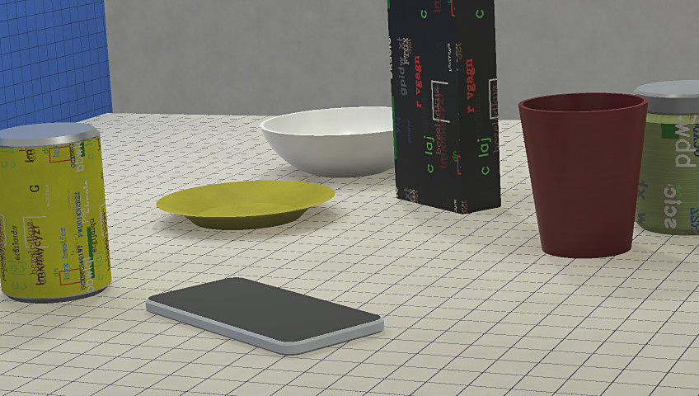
What's the actual width across the cup (cm)? Number only.
Answer: 7.4
What's the range from the camera to the plate at (246, 202) (cm)? Number only.
Answer: 143.0
From where this photo was taken, how far away is the phone (cm)? Number only.
Answer: 107.0
